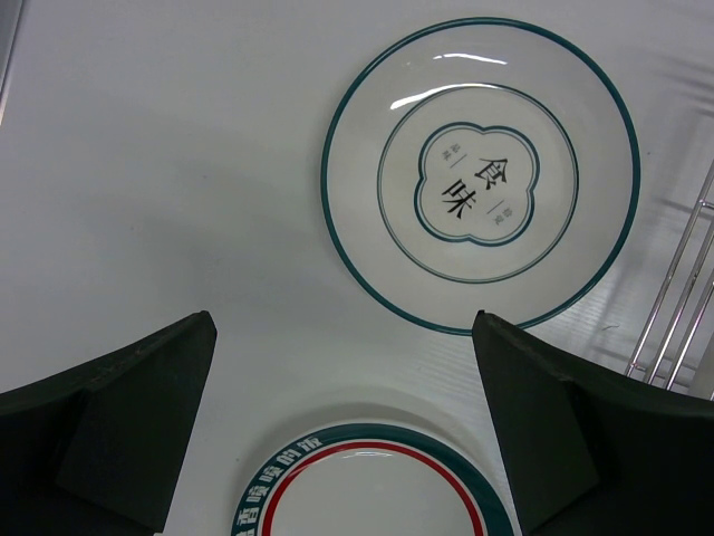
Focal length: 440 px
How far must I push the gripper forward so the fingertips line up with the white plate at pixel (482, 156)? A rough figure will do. 162 mm more.
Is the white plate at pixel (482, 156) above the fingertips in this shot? Yes.
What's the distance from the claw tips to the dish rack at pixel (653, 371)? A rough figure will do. That's about 257 mm.
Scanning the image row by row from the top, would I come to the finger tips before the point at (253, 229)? No.
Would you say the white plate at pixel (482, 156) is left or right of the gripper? Right, as far as I can tell.
